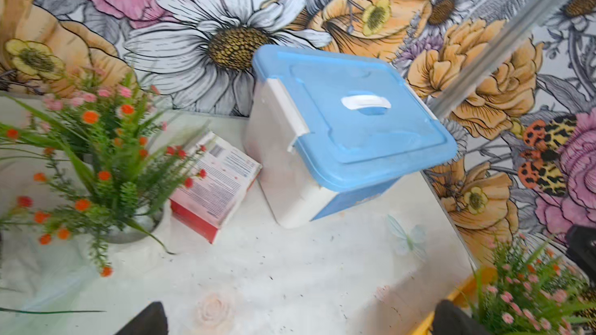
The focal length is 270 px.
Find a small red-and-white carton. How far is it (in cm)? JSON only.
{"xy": [205, 203], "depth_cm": 37.0}
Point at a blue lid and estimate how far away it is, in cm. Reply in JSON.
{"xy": [369, 143], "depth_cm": 37.5}
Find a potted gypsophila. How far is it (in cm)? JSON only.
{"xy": [103, 126], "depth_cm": 24.5}
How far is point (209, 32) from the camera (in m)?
0.433
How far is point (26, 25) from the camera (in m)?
0.356
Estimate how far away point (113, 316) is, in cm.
29.5
